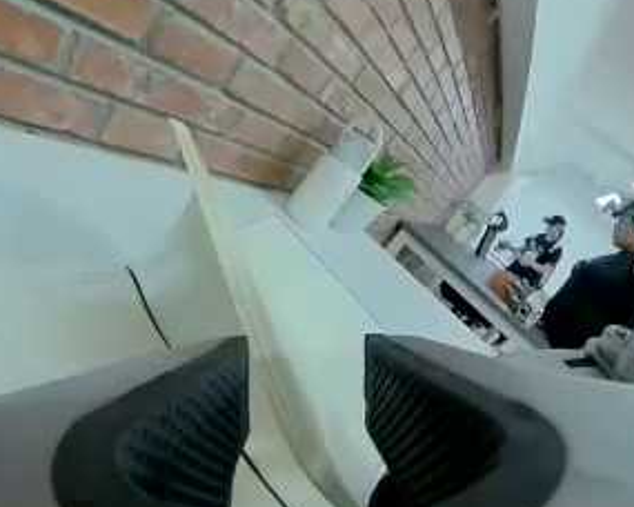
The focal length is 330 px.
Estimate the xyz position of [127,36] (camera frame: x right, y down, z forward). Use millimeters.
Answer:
(-192, -209, 260)

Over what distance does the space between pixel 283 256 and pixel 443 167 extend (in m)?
1.215

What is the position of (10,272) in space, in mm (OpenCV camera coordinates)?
(-190, 22, 169)

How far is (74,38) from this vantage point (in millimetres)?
227

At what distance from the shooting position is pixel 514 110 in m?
1.265

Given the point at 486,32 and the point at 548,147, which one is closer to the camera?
the point at 486,32

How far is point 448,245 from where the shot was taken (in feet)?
6.025

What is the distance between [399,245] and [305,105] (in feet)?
3.565

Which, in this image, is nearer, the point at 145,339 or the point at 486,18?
the point at 145,339

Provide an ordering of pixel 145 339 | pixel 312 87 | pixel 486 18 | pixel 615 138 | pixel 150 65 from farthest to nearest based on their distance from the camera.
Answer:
1. pixel 615 138
2. pixel 486 18
3. pixel 312 87
4. pixel 150 65
5. pixel 145 339

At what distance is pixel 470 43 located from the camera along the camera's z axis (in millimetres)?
775

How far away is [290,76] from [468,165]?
1.640 metres

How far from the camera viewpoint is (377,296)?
571 mm

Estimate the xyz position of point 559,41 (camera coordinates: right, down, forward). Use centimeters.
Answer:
(88.7, -71.0, 88.9)

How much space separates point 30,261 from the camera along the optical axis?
18.6 cm

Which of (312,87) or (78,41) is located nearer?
(78,41)

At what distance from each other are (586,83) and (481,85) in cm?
220.6

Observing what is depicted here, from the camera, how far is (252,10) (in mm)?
326

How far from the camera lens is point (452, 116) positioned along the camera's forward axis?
1.068 m

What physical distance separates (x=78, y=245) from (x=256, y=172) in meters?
0.373

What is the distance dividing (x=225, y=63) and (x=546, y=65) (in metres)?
1.229

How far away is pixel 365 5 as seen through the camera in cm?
43.7

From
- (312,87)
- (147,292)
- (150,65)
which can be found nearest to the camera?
(147,292)
